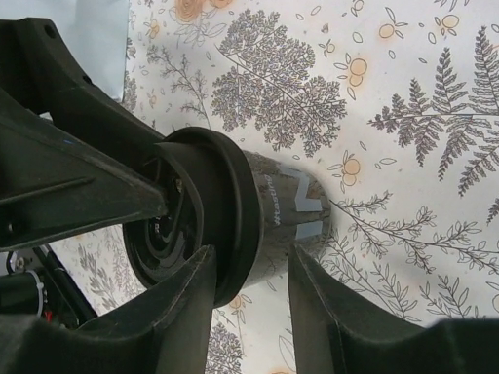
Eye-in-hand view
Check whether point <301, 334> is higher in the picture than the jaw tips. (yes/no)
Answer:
No
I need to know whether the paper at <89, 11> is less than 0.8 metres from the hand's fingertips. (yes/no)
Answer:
Yes
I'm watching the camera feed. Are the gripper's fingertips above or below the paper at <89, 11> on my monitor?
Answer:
Below
